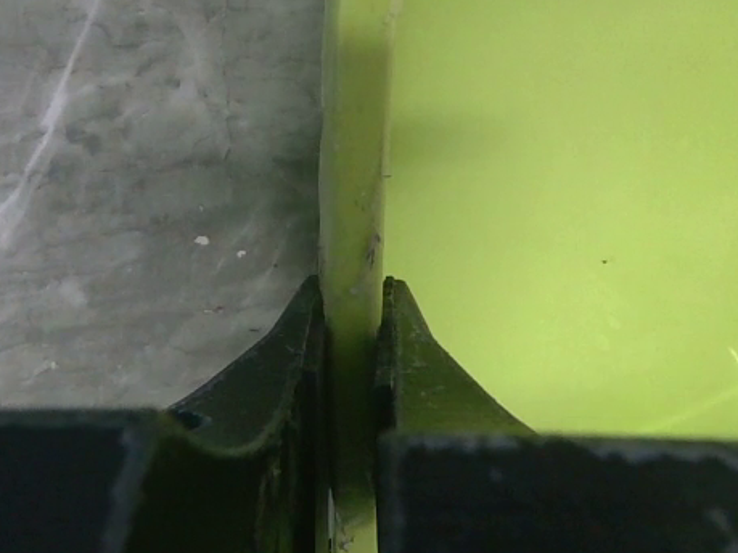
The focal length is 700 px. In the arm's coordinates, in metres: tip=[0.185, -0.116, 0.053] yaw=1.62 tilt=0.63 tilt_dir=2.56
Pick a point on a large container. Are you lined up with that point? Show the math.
Large container: at (703, 31)
Going straight down, the gripper lands at: (302, 212)
Offset right in the picture ≈ 0.118 m
Offset up in the picture ≈ 0.045 m
Picture right, in the arm's axes = (cos(yaw), sin(yaw)) = (cos(1.62), sin(1.62)) = (-0.049, 0.999)
Picture up, in the arm's axes = (-sin(yaw), cos(yaw)) = (-0.999, -0.049)
Move = offset right × picture right + offset up × picture up = 0.118 × (-0.049, 0.999) + 0.045 × (-0.999, -0.049) = (-0.051, 0.116) m
Target = tip + move = (0.185, -0.116) + (-0.051, 0.116) = (0.134, 0.000) m
Length of the move = √((-0.051)² + 0.116²) = 0.127 m
Lined up (within 0.02 m)? 0.127 ≥ 0.02, so no
